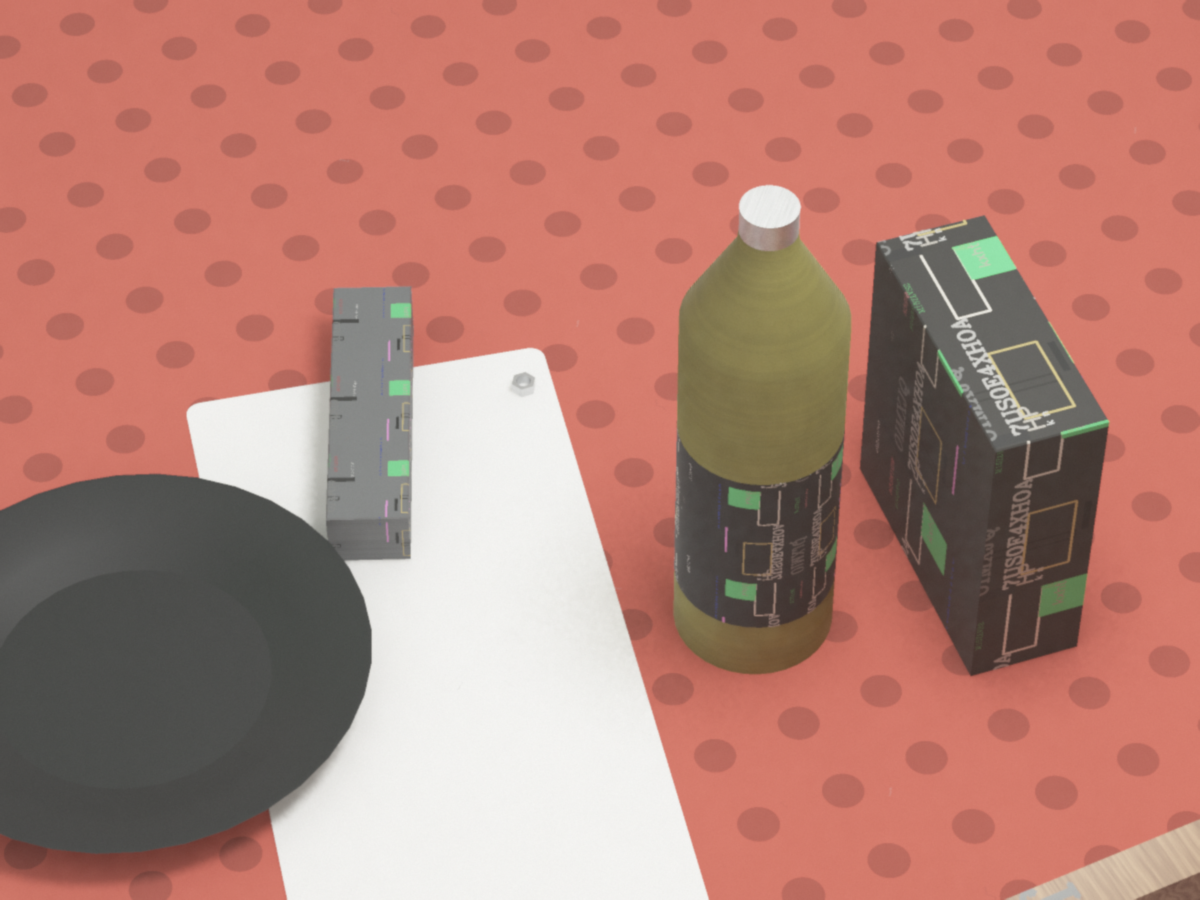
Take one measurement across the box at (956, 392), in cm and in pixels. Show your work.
Real span ≈ 23.6 cm
Endpoints: (876, 242), (1079, 623)
Span in pixels = √((1079 - 876)² + (623 - 242)²) = 432 px
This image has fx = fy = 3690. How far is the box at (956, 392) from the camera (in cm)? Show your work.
Depth = focal length × real span / span in pixels = 3690 × 23.6 / 432 = 201.6 cm
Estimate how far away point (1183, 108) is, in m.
2.320
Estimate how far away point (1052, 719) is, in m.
1.993
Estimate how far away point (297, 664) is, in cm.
200.8
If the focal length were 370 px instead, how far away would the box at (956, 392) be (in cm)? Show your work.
Depth = focal length × real span / span in pixels = 370 × 23.6 / 432 = 20.2 cm
